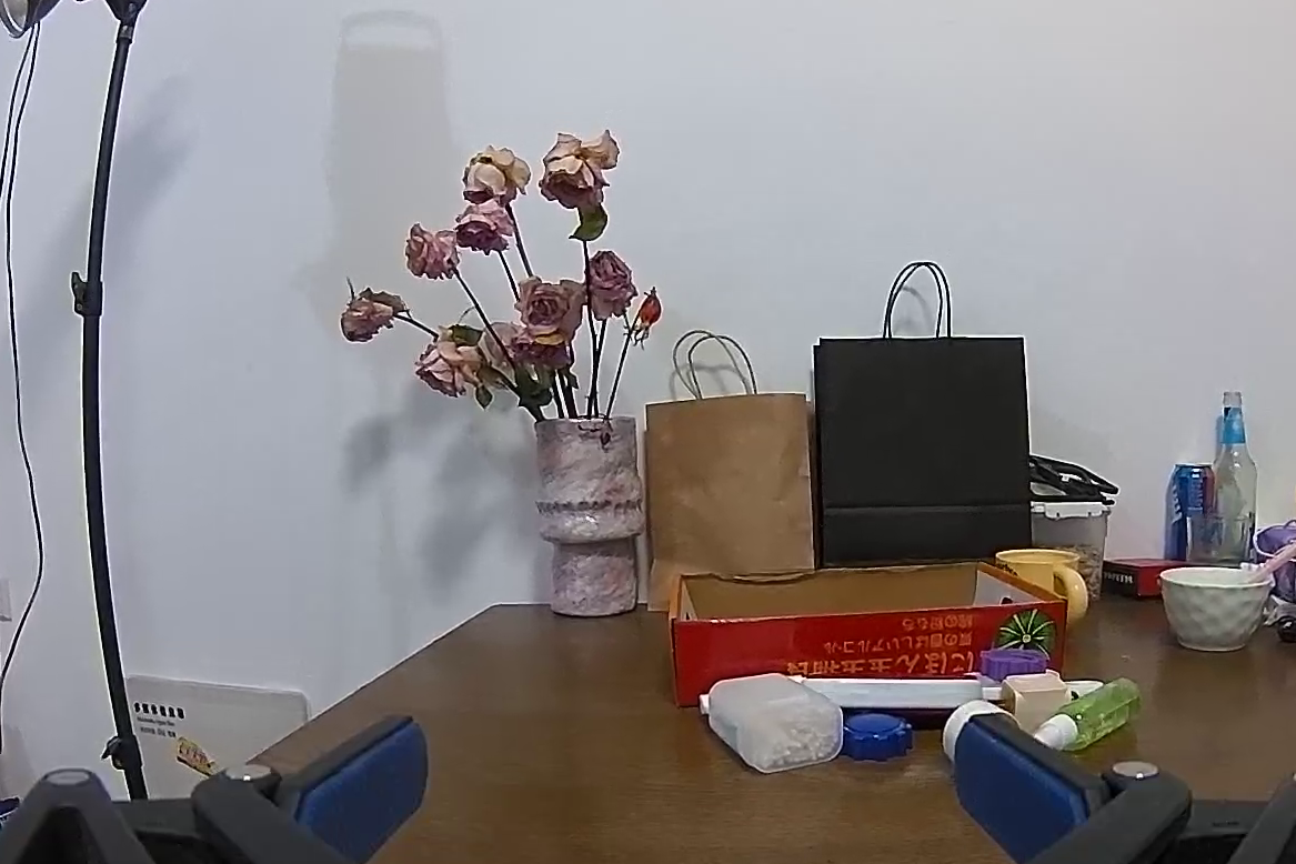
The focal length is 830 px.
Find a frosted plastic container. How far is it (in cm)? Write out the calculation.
Location: (774, 721)
Opposite edges: (713, 731), (842, 713)
Size in the image = √((842 − 713)² + (731 − 713)²) = 130 px
Physical size ≈ 8.7 cm
Distance from the camera = focal length × physical size / size in the image = 830 × 8.7 / 130 = 55.5 cm
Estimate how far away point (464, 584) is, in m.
1.138
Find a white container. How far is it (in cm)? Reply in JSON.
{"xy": [1071, 525], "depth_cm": 93.7}
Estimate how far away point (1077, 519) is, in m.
0.932
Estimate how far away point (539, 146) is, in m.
1.067
